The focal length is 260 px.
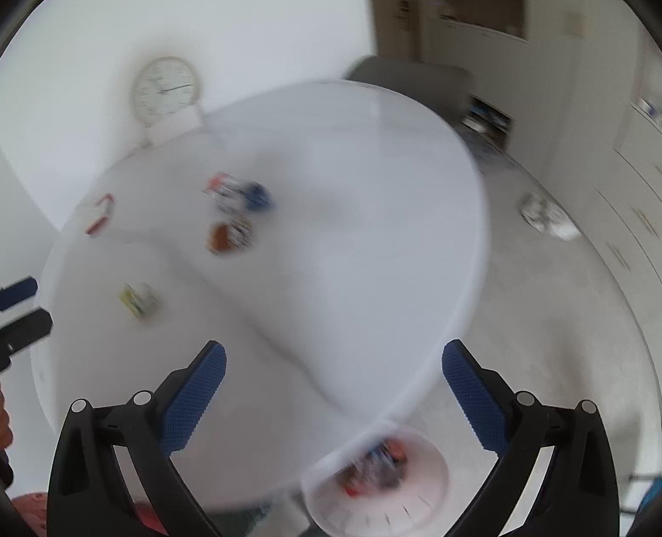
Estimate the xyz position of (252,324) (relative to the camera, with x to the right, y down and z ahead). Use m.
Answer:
(-0.085, 0.060, 0.275)

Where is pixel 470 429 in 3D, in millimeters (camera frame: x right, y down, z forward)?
(494, 573, 708)

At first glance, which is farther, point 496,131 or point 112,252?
point 496,131

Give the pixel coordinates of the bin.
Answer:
(428, 492)

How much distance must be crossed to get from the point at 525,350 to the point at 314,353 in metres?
1.025

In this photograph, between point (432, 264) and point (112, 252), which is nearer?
point (432, 264)

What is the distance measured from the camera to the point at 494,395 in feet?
0.213

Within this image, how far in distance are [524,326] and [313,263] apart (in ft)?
3.437

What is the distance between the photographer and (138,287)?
0.333 metres

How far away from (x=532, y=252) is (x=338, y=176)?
4.034ft

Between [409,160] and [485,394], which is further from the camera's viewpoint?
[409,160]

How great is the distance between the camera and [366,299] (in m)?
0.272

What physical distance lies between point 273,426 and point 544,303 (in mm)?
1248

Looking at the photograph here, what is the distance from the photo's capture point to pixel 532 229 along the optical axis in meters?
1.151

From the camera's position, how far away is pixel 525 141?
1266mm

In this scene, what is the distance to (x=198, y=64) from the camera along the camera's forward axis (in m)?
0.575

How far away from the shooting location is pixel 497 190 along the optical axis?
4.441 feet

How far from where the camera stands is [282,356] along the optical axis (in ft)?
0.818
